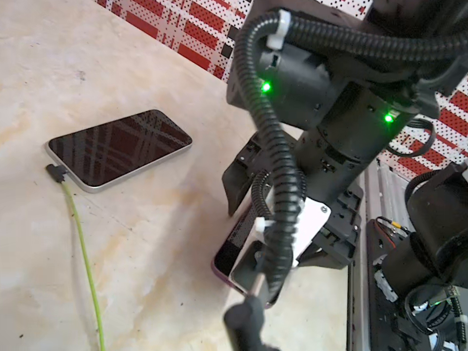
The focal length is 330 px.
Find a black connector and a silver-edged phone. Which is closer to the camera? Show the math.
Black connector: at (55, 171), depth ≈ 29.9 cm
Silver-edged phone: at (119, 149), depth ≈ 35.0 cm
Compare the depths: 29.9 < 35.0
Closer: black connector
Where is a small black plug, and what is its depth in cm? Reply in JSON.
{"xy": [245, 313], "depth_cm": 7.5}
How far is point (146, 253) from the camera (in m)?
0.289
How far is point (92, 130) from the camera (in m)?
0.351
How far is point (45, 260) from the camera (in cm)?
24.8
